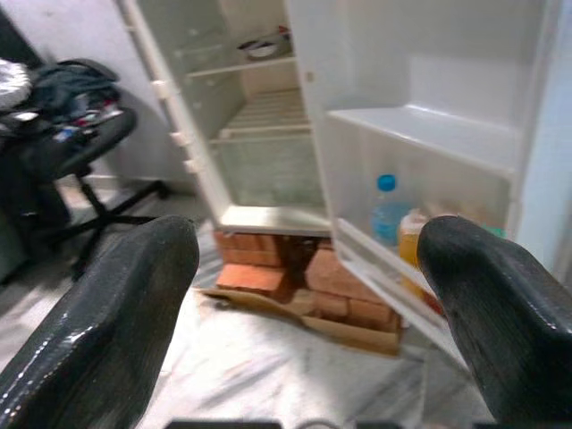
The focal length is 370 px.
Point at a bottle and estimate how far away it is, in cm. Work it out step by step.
Pixel: (390, 209)
Edge pixels: (374, 208), (406, 213)
Apparent span = √((406 - 374)² + (213 - 208)²) = 32 px
Actual span ≈ 5.1 cm
Distance = focal length × actual span / apparent span = 370 × 5.1 / 32 = 59.0 cm
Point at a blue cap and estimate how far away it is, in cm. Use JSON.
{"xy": [386, 180], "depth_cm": 56.5}
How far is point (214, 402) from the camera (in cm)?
87.3
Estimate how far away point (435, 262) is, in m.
0.09
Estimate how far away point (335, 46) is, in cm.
52.4
